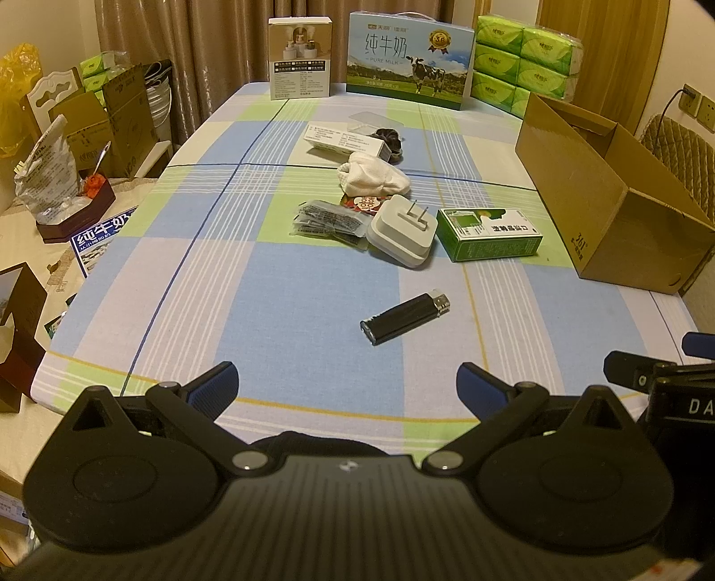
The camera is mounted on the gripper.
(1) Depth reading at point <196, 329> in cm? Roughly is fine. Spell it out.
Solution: twenty-six centimetres
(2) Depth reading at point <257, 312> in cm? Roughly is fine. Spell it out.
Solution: twenty-eight centimetres
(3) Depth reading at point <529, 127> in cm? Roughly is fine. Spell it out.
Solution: forty-seven centimetres
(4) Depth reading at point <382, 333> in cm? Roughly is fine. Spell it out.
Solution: twenty-six centimetres
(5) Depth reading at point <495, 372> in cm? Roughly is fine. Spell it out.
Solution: twenty-five centimetres
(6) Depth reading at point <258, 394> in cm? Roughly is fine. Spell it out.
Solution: twenty-three centimetres
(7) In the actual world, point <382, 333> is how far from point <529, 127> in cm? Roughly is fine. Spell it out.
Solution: forty-seven centimetres
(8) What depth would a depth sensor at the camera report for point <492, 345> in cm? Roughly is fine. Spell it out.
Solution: twenty-seven centimetres
